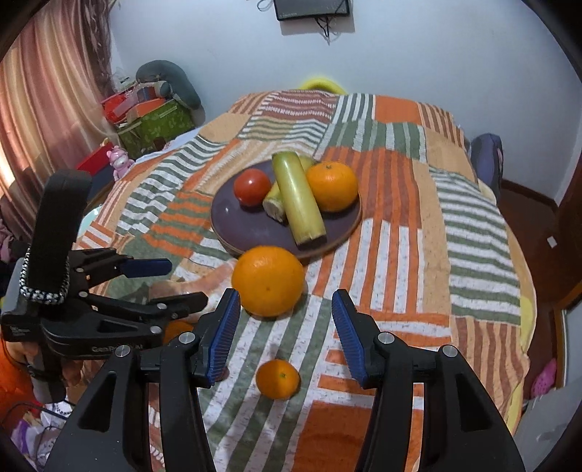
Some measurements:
At what distance from the camera does the toy at (120,162) appear?
[1] 54 inches
[2] 30 inches
Answer: 2
Distance of the tomato at (252,186) relative to the orange at (332,184)?
[1] 2 inches
[2] 7 inches
[3] 4 inches
Answer: 3
From this vantage point, how far off is the bedcover at (418,203)?
[1] 17 inches
[2] 6 inches
[3] 10 inches
[4] 4 inches
Answer: 3
How much distance separates the camera from the tomato at (252,186)?
[1] 6 inches
[2] 11 inches
Answer: 2
Checking: how far is the dark plate at (240,224) from the spot at (465,181)?
[1] 9 inches
[2] 15 inches
Answer: 2
